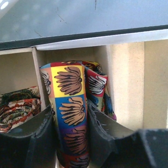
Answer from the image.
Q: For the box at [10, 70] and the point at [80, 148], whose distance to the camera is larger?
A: The box at [10, 70].
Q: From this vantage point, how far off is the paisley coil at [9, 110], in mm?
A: 147 mm.
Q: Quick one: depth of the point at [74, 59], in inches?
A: 6.7 in.
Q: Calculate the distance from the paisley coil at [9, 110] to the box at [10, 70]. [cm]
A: 4.4 cm.
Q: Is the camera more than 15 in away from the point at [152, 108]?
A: No.
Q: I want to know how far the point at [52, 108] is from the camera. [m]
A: 0.101 m.
